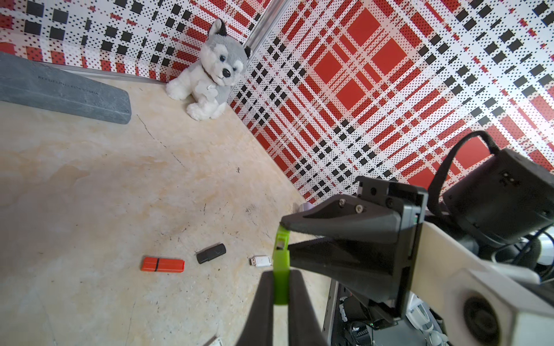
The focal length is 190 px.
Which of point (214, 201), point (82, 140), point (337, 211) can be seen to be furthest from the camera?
point (214, 201)

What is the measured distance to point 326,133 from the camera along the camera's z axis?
718mm

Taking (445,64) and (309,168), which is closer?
(445,64)

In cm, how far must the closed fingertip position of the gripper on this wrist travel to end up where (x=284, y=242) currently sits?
3.1

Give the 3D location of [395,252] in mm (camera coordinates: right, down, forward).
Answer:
(83, 55, 139)

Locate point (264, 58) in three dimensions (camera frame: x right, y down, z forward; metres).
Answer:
(-0.060, -0.396, 0.732)

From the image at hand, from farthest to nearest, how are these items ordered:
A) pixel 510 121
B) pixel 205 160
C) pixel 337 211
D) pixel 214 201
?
pixel 510 121 > pixel 205 160 > pixel 214 201 > pixel 337 211

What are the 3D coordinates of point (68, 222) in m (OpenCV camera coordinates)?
(-0.275, 0.063, 0.252)

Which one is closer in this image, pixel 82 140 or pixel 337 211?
pixel 337 211

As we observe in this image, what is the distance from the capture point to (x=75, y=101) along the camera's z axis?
1.034ft

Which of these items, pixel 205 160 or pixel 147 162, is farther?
pixel 205 160

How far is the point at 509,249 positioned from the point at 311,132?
23.89 inches

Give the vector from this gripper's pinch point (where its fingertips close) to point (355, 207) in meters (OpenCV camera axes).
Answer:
(0.062, -0.022, 0.065)

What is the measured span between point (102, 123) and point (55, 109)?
0.06 meters

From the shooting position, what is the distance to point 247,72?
770 mm

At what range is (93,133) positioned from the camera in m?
0.34

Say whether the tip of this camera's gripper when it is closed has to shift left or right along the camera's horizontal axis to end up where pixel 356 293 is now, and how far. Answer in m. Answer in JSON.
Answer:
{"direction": "right", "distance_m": 0.061}

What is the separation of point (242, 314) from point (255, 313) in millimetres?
332

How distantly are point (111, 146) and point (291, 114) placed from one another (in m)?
0.55

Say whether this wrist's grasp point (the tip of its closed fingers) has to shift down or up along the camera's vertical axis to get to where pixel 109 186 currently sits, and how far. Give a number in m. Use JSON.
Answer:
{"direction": "up", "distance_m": 0.027}

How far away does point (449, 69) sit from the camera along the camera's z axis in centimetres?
54.9

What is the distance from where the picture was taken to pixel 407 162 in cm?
64.7

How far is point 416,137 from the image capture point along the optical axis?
0.62 m

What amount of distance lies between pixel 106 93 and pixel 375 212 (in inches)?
18.71

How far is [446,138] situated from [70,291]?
0.86 metres

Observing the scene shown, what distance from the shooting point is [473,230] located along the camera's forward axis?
6.56 inches

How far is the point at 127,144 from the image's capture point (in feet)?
1.21
